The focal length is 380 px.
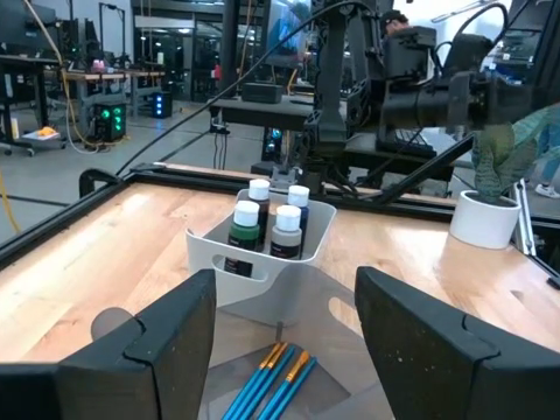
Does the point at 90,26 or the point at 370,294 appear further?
the point at 90,26

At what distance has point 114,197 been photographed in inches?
26.19

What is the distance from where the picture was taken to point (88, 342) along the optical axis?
328 mm

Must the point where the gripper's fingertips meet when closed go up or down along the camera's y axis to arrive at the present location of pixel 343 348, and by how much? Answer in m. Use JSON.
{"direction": "down", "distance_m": 0.098}

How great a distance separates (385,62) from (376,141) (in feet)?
1.79

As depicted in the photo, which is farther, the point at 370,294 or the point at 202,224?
the point at 202,224

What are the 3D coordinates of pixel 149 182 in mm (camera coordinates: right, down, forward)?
(-272, -57, 766)

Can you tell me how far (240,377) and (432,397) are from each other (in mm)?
277

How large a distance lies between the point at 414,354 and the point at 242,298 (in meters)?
0.30

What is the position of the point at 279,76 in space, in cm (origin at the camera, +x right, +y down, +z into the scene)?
(-0.5, -43.5, 123.8)

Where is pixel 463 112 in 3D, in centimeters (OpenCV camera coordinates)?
(20.6, -11.0, 44.4)

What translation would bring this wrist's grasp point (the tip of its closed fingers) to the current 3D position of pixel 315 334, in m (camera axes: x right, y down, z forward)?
(0.031, 0.094, 0.240)

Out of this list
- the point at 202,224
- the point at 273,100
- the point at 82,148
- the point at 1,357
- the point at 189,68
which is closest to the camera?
the point at 1,357

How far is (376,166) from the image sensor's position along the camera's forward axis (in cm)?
103.7

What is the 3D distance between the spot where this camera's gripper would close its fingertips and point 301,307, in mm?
256

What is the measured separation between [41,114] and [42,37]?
0.76 metres

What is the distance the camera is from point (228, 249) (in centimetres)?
36.3

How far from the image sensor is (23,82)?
3651 mm

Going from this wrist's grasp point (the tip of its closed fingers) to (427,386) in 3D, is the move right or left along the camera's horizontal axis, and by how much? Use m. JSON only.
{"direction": "right", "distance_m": 0.027}

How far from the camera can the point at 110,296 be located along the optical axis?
395 millimetres

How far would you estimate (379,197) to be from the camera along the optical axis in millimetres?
777

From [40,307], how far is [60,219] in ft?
0.65

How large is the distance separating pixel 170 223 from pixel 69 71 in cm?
399.0

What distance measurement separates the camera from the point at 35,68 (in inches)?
135.45

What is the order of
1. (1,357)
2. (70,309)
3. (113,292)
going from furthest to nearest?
(113,292) > (70,309) > (1,357)

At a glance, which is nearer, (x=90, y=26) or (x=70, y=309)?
(x=70, y=309)

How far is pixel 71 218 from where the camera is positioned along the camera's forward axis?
0.55 metres
